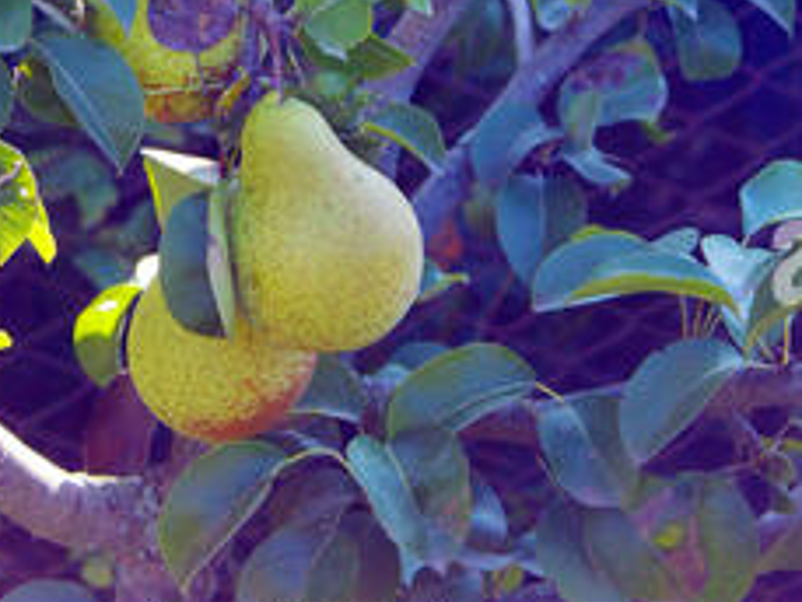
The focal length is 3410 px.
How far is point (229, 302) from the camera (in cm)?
121.8
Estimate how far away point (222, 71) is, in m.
1.278
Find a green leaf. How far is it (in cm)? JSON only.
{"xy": [618, 274], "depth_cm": 124.3}
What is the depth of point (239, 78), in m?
1.272
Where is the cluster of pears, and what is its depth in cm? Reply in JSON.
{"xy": [281, 281], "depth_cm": 121.3}
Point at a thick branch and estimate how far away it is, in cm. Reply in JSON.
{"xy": [19, 463], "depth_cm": 134.2}
